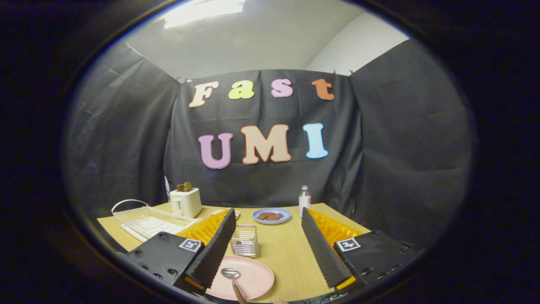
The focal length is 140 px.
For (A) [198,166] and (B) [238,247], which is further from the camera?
(A) [198,166]

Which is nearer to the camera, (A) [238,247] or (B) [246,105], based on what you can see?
(A) [238,247]

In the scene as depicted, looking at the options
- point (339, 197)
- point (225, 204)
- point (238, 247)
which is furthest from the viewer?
point (225, 204)

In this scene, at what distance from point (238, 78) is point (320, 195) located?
1353mm

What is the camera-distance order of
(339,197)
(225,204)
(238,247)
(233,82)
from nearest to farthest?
(238,247) < (339,197) < (225,204) < (233,82)

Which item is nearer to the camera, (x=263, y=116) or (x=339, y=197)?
(x=339, y=197)

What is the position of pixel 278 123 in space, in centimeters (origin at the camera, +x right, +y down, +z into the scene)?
(4.4, -29.0, 99.5)

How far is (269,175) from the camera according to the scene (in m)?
0.961

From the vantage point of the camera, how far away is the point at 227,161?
3.246 feet

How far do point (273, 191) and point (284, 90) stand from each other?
0.926 meters

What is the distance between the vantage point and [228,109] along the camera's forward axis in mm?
1040

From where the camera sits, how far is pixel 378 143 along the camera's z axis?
0.716 meters

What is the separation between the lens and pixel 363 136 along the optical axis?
87.3cm

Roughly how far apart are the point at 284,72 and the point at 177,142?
1.218 meters

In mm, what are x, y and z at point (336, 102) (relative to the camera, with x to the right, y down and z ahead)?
(520, -513, 960)

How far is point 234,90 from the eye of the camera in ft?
3.496

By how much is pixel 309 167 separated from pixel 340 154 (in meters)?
0.247

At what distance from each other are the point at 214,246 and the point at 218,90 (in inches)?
54.11

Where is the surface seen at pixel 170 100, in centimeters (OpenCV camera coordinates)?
(-105.1, -67.7, 100.9)

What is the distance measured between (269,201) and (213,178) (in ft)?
1.537

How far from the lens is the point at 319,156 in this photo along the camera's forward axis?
0.924 meters

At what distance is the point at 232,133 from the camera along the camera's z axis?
3.314 ft

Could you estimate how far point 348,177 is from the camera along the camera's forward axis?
844 millimetres
